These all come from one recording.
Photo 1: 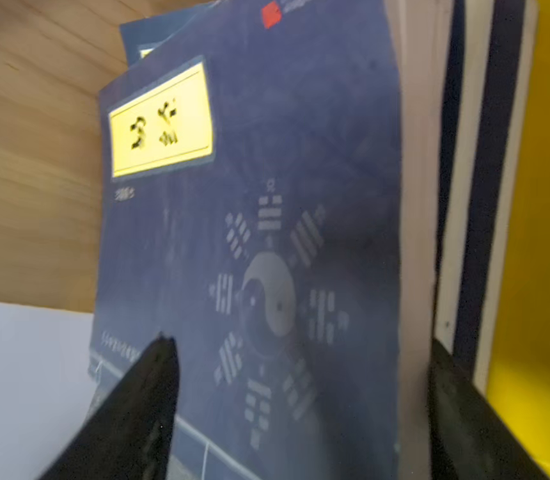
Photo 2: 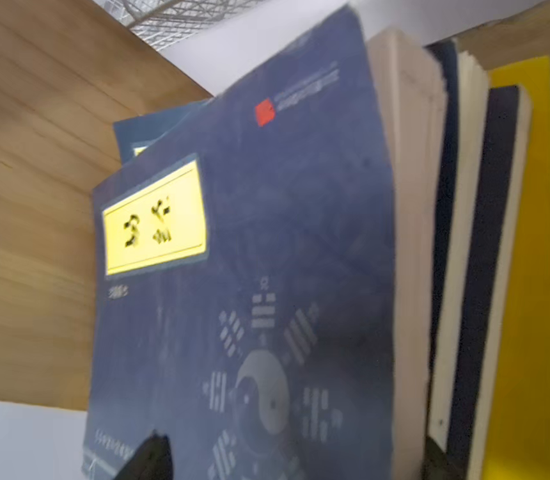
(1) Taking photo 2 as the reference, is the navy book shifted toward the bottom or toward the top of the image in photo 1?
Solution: Toward the top
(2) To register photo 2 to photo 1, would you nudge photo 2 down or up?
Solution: Up
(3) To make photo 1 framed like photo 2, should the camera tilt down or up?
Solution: Up
